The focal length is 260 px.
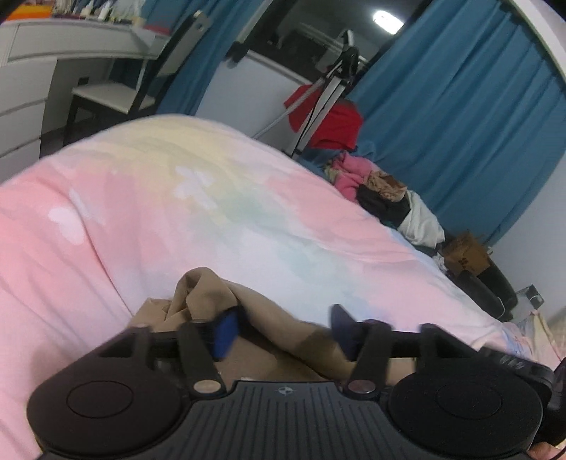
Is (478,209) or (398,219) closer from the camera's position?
(398,219)

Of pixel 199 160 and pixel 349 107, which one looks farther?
pixel 349 107

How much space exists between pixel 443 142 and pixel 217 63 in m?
1.47

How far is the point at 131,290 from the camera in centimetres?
17.8

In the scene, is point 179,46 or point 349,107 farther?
point 349,107

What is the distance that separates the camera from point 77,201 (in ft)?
0.64

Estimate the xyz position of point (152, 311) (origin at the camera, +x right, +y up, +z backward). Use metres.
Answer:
(-0.088, -0.043, -0.156)

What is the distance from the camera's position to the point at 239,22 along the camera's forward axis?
106.7 centimetres

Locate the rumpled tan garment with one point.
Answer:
(269, 318)

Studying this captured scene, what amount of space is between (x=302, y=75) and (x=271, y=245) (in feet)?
4.76

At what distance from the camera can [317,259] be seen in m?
0.36

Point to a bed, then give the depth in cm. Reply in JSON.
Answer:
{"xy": [149, 198], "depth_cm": 25.9}

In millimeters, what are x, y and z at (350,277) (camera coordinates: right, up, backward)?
(97, -46, -376)

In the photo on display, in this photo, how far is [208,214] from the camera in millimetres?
294

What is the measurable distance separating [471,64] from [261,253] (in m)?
1.80

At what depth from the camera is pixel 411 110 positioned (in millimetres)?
1279

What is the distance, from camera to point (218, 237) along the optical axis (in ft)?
0.91

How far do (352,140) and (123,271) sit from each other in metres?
1.19

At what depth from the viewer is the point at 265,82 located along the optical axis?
134.9cm
